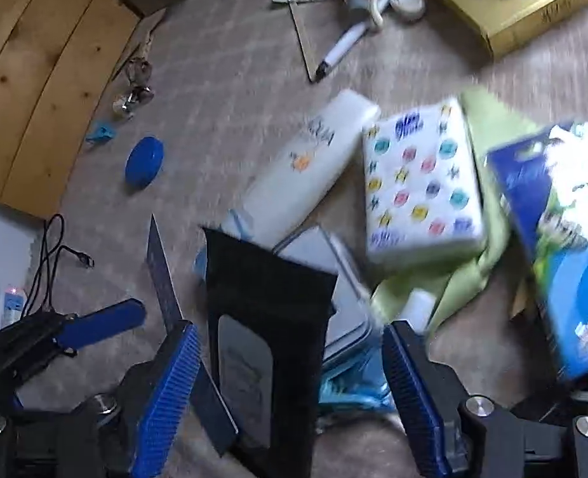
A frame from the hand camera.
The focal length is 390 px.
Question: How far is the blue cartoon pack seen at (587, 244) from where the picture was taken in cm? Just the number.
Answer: 12.6

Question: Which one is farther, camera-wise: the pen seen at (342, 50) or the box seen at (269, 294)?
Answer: pen

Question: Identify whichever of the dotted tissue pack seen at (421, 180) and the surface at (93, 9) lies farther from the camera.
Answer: surface at (93, 9)

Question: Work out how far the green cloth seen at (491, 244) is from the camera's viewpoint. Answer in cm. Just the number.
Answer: 15.6

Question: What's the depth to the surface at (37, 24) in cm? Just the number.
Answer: 42.1

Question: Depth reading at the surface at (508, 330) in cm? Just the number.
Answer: 15.4

